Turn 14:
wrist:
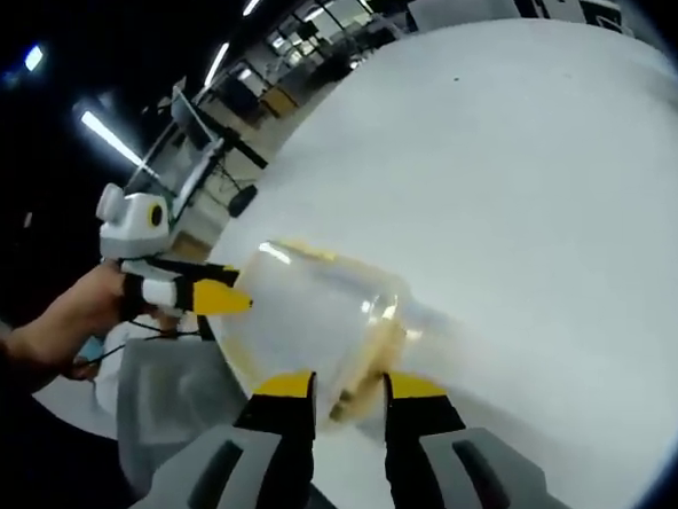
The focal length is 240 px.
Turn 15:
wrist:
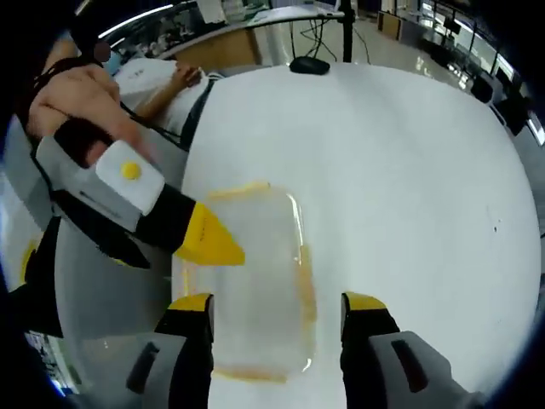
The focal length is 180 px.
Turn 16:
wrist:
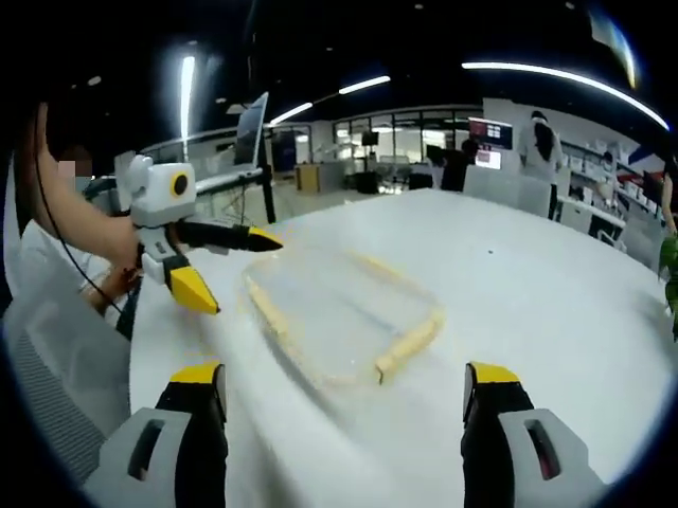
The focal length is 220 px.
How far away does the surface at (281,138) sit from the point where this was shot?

4.857 m or so.

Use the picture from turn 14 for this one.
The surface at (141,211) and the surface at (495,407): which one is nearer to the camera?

The surface at (495,407) is nearer the lens.

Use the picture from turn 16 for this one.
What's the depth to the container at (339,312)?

Roughly 0.263 m.

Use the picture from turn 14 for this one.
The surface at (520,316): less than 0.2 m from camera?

yes

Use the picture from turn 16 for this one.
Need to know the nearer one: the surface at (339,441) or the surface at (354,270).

The nearer one is the surface at (339,441).

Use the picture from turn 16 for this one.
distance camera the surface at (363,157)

I'd say 4.750 m.

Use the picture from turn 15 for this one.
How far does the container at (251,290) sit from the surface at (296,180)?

About 0.154 m, straight-line.

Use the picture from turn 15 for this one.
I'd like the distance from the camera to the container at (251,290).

About 0.202 m.

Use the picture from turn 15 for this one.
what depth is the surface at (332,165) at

I'd say 0.240 m.

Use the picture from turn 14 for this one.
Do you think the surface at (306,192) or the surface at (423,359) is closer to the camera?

The surface at (423,359) is in front.

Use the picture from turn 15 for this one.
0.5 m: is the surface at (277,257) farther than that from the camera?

no

